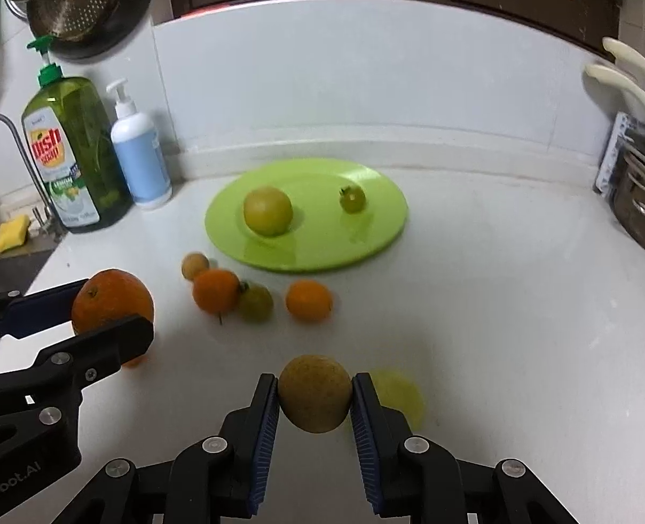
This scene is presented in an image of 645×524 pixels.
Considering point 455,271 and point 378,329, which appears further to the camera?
point 455,271

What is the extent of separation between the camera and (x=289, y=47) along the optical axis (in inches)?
14.36

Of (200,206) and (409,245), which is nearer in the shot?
(409,245)

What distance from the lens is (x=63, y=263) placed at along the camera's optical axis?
348 mm

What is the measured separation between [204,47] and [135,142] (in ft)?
0.518

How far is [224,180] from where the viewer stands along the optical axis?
1.520 ft

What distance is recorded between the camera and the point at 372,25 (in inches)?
13.51

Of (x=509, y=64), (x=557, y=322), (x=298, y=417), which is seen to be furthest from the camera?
(x=509, y=64)

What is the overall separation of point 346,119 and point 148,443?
445 millimetres

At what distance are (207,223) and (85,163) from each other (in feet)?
0.654

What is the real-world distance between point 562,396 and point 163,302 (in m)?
0.363

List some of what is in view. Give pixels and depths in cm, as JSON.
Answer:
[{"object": "green dish soap bottle", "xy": [72, 150], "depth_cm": 31.0}, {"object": "small brown-yellow fruit", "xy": [314, 393], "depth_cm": 10.4}, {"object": "small brown fruit", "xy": [194, 264], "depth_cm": 29.4}, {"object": "small orange", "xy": [307, 299], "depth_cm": 25.1}, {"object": "green tomato", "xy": [256, 303], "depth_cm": 25.4}, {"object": "white pump bottle", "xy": [139, 156], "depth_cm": 36.3}]

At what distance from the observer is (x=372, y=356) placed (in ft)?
0.781

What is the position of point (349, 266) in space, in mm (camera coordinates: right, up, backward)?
(26, -4, -314)

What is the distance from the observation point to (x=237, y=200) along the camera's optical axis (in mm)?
386

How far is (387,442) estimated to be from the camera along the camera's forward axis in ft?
0.248

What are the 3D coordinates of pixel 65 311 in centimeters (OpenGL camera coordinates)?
(-12.7, -2.1, -12.6)

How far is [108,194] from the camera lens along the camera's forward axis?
0.379 m
